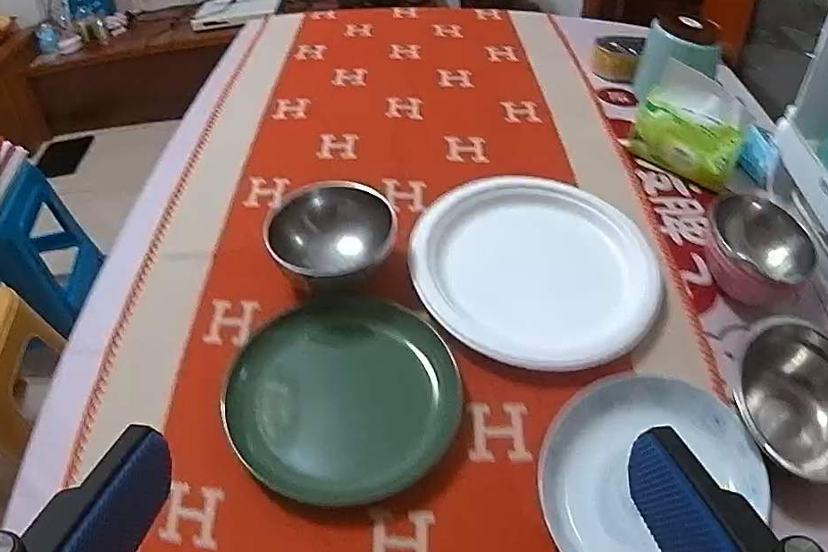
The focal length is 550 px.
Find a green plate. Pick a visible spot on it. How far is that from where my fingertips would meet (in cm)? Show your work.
Where the fingertips would meet: pixel (394, 419), depth ~ 13.1 cm
Green plate: pixel (340, 405), depth ~ 40.2 cm
Ahead = object depth - fingertip depth = 40.2 - 13.1 = 27.1 cm
Right of the fingertips ~ -4.0 cm
Down from the fingertips ~ 6.2 cm
Straight-line distance = sqrt(ahead**2 + right**2 + down**2) = sqrt(27.1**2 + (-4.0)**2 + 6.2**2) = 28.1 cm
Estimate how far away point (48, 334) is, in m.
1.000
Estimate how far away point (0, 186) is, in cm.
100.7
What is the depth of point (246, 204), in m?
0.564
